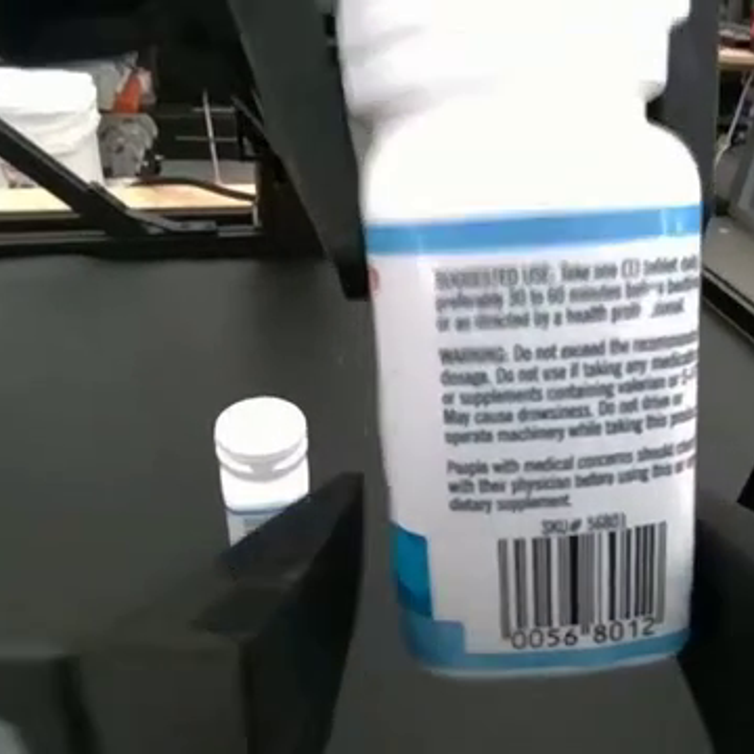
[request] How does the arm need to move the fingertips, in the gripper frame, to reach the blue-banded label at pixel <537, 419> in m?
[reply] right by 0.001, up by 0.024, back by 0.025
